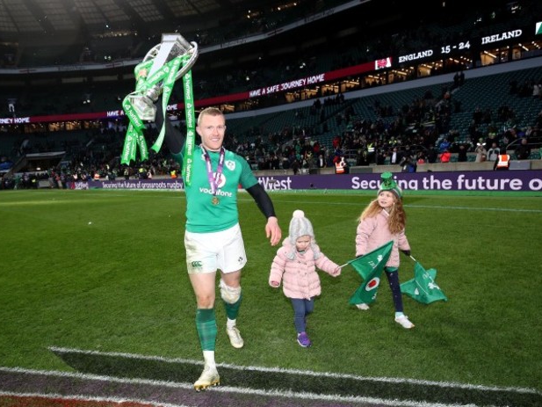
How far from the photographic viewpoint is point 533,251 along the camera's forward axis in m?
6.60

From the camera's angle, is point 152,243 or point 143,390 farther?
point 152,243

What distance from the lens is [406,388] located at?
2.97 m

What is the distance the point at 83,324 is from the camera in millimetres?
4524

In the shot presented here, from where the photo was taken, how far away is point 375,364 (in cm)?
334

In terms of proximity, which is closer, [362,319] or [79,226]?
[362,319]

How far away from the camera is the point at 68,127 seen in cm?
6275

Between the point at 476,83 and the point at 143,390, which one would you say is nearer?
the point at 143,390

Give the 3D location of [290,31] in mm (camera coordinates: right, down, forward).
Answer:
(2260, -20003, 42661)

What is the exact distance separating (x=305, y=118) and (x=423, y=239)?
3335 cm

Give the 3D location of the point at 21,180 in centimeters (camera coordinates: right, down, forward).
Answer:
(-3264, -299, 4854)

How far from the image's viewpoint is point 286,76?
45.8m

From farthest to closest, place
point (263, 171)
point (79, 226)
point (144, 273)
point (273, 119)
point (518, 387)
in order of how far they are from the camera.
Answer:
1. point (273, 119)
2. point (263, 171)
3. point (79, 226)
4. point (144, 273)
5. point (518, 387)

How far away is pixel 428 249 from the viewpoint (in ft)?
23.7

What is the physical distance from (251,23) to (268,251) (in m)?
51.1

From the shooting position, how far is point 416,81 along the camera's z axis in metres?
33.4

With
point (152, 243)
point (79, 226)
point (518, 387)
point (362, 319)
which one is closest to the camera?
point (518, 387)

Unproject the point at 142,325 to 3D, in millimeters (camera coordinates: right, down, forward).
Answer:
(-1535, 1463, 4423)

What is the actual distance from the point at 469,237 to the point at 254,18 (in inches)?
2100

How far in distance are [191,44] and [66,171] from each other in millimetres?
53110

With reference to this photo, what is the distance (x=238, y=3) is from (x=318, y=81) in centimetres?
2510

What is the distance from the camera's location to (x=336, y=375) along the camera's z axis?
10.5 ft

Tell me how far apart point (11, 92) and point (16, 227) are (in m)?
64.2
